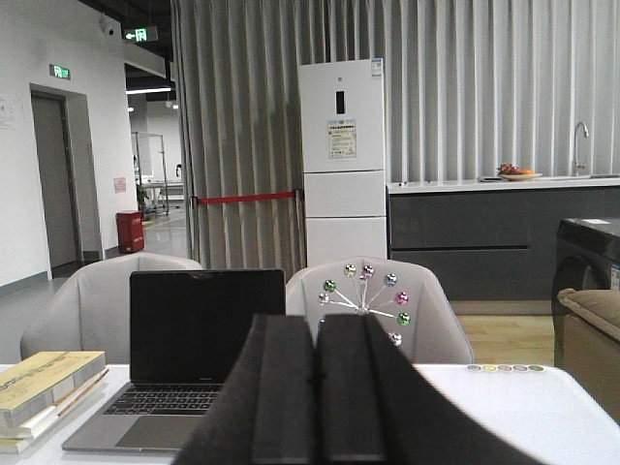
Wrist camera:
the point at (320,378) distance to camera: 9.4cm
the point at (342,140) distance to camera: 330.4cm
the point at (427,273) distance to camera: 111.0cm
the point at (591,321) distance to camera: 147.9cm
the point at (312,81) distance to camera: 328.3cm
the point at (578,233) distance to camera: 203.0cm
